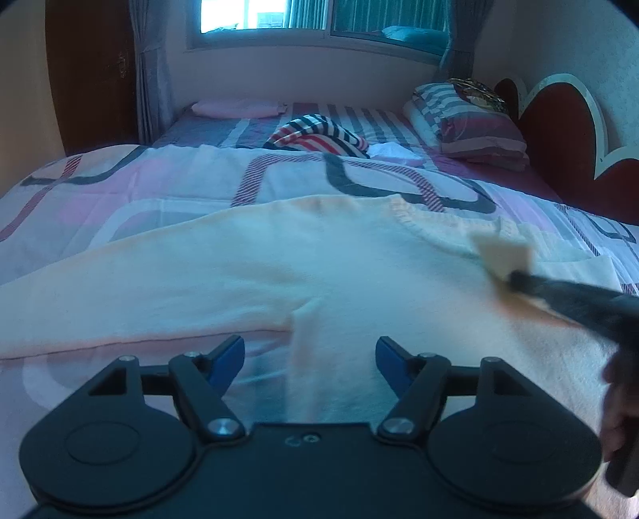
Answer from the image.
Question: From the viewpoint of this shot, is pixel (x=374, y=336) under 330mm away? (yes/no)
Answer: yes

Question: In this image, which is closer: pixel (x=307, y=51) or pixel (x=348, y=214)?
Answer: pixel (x=348, y=214)

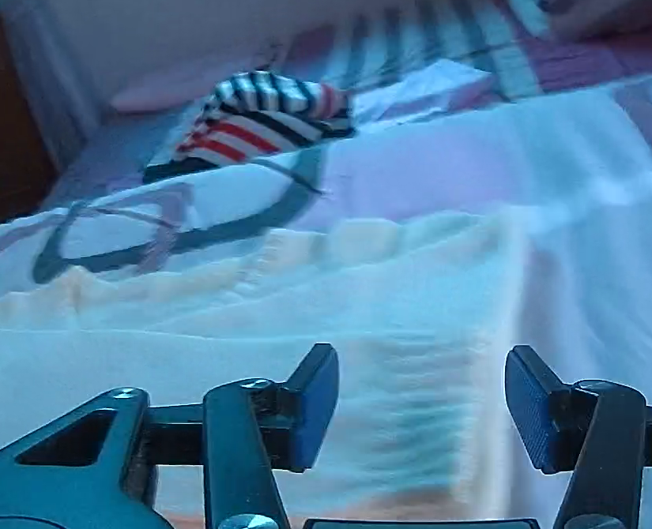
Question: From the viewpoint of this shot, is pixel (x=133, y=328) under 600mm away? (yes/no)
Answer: yes

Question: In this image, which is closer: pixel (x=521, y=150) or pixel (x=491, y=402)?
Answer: pixel (x=491, y=402)

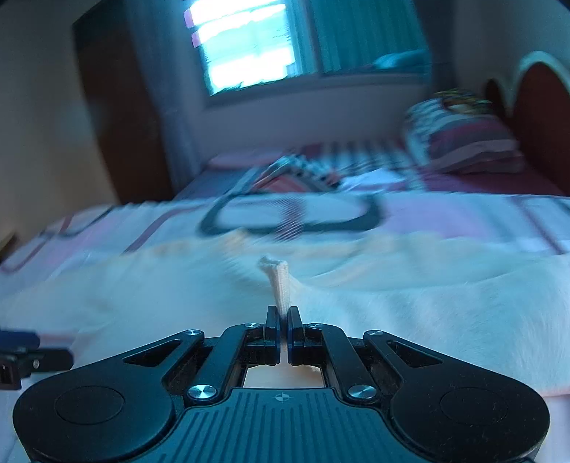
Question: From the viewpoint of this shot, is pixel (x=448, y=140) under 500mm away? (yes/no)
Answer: no

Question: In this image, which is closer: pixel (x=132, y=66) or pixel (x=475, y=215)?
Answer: pixel (x=475, y=215)

